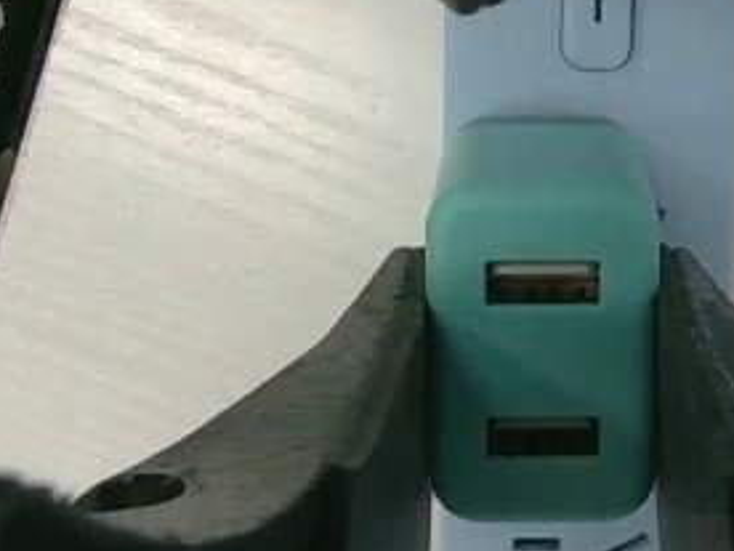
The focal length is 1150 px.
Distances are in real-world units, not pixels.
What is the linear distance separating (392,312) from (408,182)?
0.081 metres

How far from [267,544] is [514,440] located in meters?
0.073

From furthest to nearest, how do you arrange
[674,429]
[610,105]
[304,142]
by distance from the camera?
[304,142]
[610,105]
[674,429]

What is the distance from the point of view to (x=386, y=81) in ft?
0.633

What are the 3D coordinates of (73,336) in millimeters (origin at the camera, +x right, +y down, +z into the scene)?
(-50, 10, 214)

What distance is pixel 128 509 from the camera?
7.4cm

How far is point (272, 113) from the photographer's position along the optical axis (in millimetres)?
197

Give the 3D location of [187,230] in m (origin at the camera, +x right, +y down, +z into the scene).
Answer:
(-0.030, -0.008, 0.205)

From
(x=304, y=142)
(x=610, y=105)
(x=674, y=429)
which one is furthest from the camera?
(x=304, y=142)

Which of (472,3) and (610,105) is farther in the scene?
(610,105)

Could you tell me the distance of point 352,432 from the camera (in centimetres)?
9.0

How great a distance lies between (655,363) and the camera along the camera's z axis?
125mm

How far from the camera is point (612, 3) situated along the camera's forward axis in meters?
0.156

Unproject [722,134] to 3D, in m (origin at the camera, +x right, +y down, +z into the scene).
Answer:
(0.051, -0.020, 0.160)

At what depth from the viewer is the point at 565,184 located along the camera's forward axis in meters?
0.123

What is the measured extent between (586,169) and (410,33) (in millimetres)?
69

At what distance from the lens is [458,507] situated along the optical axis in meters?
0.132

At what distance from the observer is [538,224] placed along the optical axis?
0.402 feet

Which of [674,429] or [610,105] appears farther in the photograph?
[610,105]

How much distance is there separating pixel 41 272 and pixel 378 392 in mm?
126

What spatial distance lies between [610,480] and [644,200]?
3.2 centimetres
